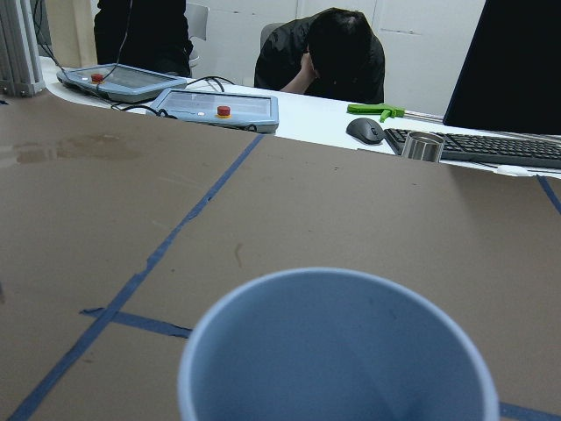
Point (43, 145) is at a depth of 51 centimeters.
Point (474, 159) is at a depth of 90 centimeters.
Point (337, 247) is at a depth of 37 centimeters.
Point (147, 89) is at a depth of 103 centimeters.
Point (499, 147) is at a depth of 95 centimeters.
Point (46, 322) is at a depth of 27 centimeters.
